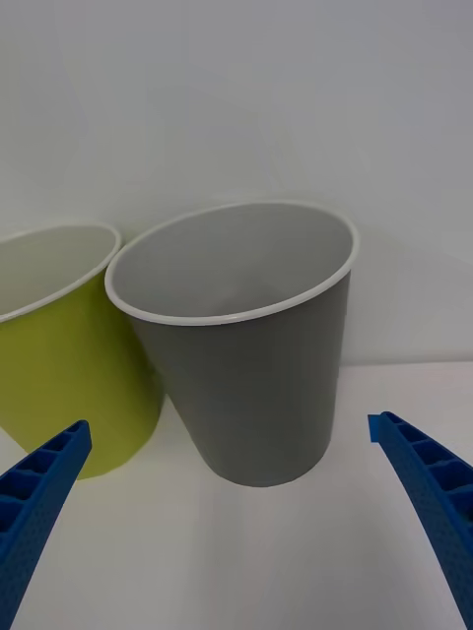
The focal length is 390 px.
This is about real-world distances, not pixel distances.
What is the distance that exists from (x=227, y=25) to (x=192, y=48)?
0.109ft

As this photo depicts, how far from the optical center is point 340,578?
31.2cm

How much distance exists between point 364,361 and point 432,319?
10.1cm

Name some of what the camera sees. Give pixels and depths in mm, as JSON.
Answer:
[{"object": "gray bin", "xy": [256, 394], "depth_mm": 297}, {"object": "light green bin", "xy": [69, 375], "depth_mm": 340}]

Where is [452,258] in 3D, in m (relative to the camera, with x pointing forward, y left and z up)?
(0.414, -0.238, 0.064)

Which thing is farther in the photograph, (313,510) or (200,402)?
(313,510)

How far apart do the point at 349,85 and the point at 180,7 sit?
0.494ft

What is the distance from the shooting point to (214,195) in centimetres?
39.7

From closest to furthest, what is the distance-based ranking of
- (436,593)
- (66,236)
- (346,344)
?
(436,593)
(66,236)
(346,344)

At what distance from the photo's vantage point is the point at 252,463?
1.197 ft

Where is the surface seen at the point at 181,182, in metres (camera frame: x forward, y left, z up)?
(0.391, 0.051, 0.137)

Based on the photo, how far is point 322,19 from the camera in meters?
0.300

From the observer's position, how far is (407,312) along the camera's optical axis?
46.4 cm

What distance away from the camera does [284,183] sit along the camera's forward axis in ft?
1.255

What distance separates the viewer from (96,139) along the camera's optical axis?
37.2 cm

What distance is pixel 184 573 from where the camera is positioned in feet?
1.096

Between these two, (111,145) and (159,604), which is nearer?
(159,604)

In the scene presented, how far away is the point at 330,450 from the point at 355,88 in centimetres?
34.7
